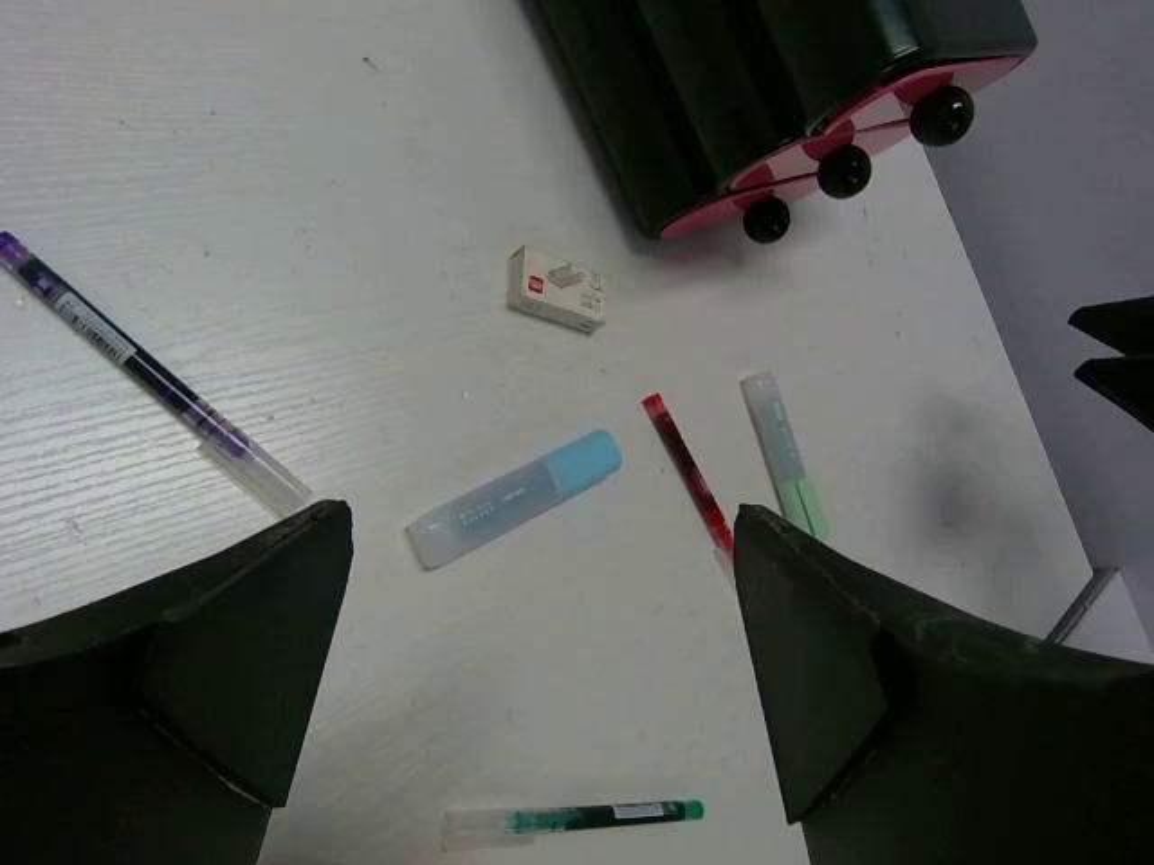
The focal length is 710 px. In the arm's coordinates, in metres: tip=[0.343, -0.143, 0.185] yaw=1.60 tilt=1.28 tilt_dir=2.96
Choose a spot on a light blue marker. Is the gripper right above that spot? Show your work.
Light blue marker: pixel (516, 498)
Where the gripper would land: (307, 595)
Gap right in the picture ≈ 0.088 m
Gap up in the picture ≈ 0.050 m
Picture right, in the arm's axes = (cos(yaw), sin(yaw)) = (cos(1.60), sin(1.60)) = (-0.029, 1.000)
Picture up, in the arm's axes = (-sin(yaw), cos(yaw)) = (-1.000, -0.029)
Move = gap right · picture right + gap up · picture up = 0.088 · (-0.029, 1.000) + 0.050 · (-1.000, -0.029) = (-0.053, 0.087) m
Goal = tip + move = (0.343, -0.143) + (-0.053, 0.087) = (0.290, -0.056) m
Length of the move = √((-0.053)² + 0.087²) = 0.102 m
Lined up (within 0.02 m)? 0.102 ≥ 0.02, so no
